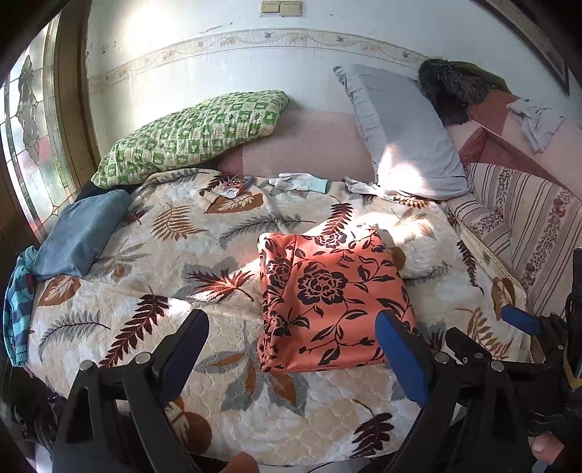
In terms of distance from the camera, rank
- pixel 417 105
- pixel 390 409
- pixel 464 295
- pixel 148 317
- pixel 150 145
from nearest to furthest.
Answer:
pixel 390 409, pixel 148 317, pixel 464 295, pixel 150 145, pixel 417 105

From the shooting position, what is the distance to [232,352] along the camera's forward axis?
28.8 cm

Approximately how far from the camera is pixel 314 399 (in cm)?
24.3

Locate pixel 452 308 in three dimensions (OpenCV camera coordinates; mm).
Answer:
(314, 113, 337)

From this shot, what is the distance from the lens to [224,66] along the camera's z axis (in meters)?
0.69

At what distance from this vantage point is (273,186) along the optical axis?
64.9cm

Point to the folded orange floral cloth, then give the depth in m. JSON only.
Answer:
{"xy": [327, 298], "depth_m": 0.317}

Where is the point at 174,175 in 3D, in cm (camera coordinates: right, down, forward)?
(-37.6, -24.1, 62.3)

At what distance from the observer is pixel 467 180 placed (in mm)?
602

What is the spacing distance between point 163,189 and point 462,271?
86.8 centimetres

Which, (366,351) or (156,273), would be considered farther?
(156,273)

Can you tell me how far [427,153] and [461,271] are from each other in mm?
385

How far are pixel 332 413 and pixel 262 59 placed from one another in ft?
3.67

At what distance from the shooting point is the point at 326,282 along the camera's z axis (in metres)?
0.34

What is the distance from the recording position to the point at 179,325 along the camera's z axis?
308mm

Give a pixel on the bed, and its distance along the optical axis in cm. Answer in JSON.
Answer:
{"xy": [146, 255], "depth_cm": 41.5}

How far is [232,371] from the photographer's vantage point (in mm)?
265

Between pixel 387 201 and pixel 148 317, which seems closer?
pixel 148 317

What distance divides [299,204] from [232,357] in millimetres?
425
